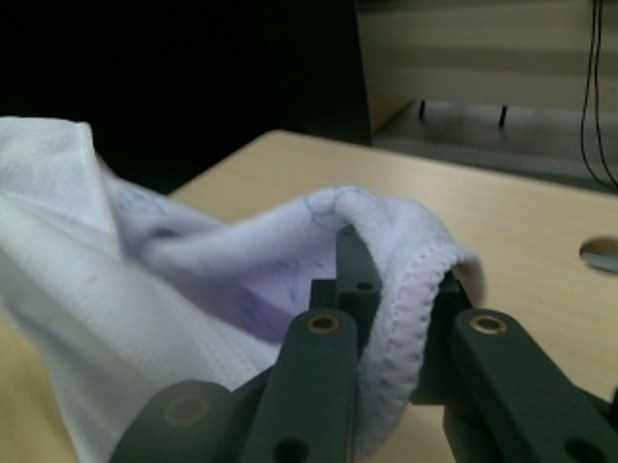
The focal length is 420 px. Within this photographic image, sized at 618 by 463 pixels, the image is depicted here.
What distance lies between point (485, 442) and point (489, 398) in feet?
0.042

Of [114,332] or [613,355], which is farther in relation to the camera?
[613,355]

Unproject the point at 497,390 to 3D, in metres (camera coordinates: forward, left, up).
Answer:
(0.054, -0.025, -0.021)

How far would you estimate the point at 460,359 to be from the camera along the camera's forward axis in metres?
0.067

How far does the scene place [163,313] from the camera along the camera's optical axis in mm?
156

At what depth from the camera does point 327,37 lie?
1.194 meters

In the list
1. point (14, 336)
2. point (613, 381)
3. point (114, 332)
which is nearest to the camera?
point (114, 332)

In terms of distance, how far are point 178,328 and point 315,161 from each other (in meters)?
0.492

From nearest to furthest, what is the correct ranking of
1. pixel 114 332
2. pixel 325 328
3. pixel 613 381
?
pixel 325 328, pixel 114 332, pixel 613 381

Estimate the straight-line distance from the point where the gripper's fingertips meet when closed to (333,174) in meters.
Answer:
0.473

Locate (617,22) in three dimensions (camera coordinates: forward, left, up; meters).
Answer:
(1.077, -0.844, 0.576)

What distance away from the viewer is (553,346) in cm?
29.5

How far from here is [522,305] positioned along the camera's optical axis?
12.92 inches

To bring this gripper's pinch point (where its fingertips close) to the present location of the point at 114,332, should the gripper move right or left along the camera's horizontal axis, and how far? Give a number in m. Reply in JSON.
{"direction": "left", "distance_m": 0.082}

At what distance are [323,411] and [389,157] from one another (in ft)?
1.789

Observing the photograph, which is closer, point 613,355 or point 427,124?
point 613,355

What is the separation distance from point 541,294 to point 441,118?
1.759 metres

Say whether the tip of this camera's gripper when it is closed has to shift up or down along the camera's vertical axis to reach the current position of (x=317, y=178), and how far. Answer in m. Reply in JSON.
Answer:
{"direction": "up", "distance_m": 0.079}

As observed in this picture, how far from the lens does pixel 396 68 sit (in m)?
1.621

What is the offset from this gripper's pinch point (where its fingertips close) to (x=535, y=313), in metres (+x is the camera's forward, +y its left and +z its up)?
(0.208, -0.162, -0.059)

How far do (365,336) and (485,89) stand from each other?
1.580 meters

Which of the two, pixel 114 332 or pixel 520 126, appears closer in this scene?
pixel 114 332

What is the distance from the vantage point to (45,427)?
14.83 inches

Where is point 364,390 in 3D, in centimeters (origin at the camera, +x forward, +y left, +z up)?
(7.8, -1.0, -3.0)

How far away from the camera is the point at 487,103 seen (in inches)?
57.68

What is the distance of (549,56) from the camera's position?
4.064 ft
